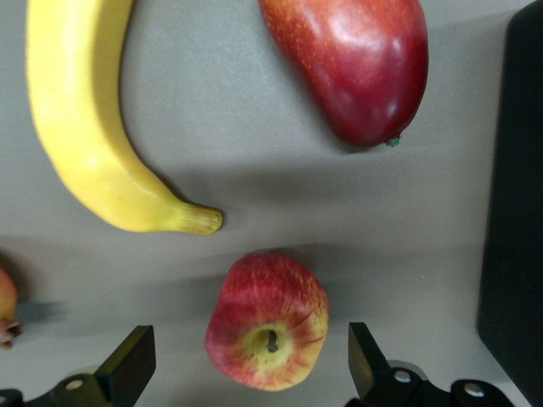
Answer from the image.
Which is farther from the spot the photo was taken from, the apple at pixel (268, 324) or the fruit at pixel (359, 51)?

The apple

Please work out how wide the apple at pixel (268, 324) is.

5.9cm

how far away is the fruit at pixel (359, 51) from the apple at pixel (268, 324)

13.4cm

